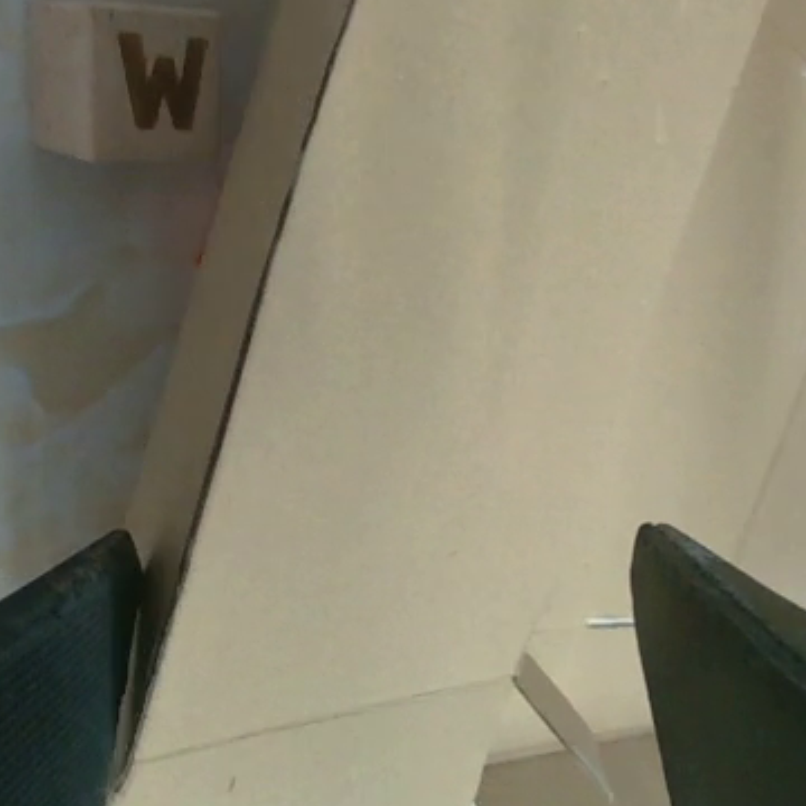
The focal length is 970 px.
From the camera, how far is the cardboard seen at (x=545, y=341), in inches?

Approximately 8.3 inches.

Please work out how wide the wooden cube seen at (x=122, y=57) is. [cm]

Approximately 3.9 centimetres.

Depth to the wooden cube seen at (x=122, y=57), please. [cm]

Approximately 18.8 centimetres.

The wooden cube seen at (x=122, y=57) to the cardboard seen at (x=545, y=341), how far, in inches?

Approximately 4.1 inches.

